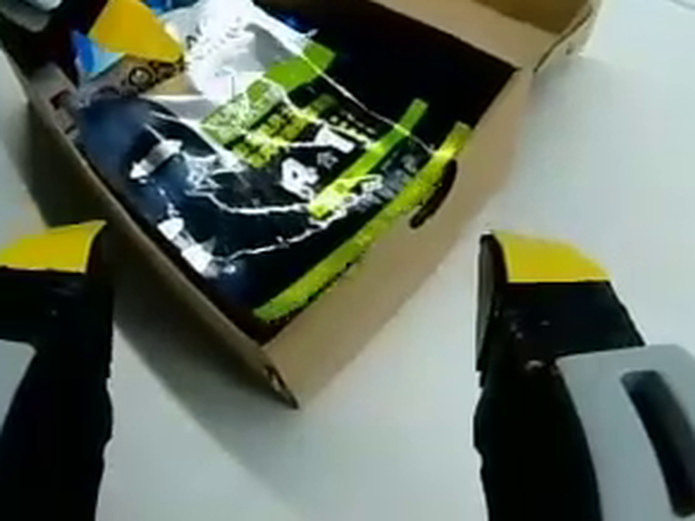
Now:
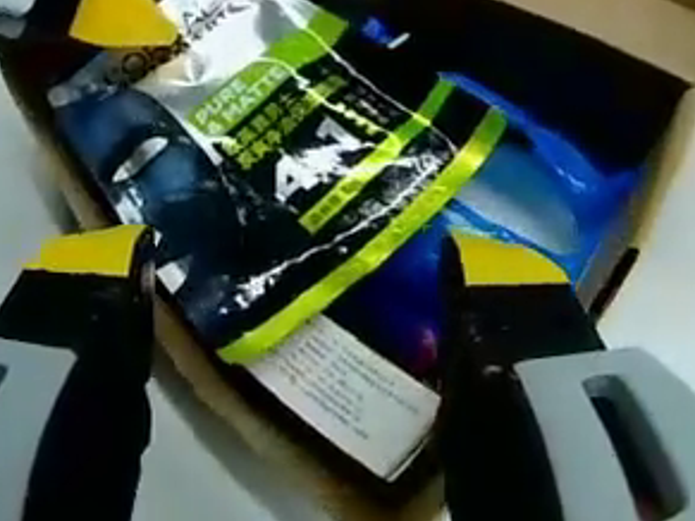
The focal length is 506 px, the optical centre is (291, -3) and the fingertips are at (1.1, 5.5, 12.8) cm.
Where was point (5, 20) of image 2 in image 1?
[32, 12]
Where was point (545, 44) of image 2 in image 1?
[430, 44]
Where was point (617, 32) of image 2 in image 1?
[483, 39]
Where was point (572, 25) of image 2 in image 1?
[445, 29]
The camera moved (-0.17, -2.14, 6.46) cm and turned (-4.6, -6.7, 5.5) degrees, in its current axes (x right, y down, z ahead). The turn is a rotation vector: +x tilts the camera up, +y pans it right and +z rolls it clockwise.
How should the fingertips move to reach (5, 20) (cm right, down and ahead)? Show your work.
Same point in image 1: (32, 12)
Lens distortion: too large to triangulate
Estimated depth ~ 18.7 cm
Right of the camera ~ -11.9 cm
Down from the camera ~ 0.9 cm
From the fingertips = (right, down, depth) - fingertips = (-11.9, 0.9, 18.7) - (1.1, 5.5, 12.8) = (-13.0, -4.6, 5.9) cm
If I closed now, would that point be between the fingertips? no
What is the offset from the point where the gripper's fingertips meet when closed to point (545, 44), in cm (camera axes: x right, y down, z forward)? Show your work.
Same point in image 1: (430, 44)
Lens distortion: too large to triangulate
Estimated depth ~ 16.1 cm
Right of the camera ~ 8.9 cm
Down from the camera ~ 1.6 cm
From the fingertips = (right, down, depth) - fingertips = (8.9, 1.6, 16.1) - (1.1, 5.5, 12.8) = (7.8, -3.9, 3.3) cm
If I closed now, would that point be between the fingertips? no
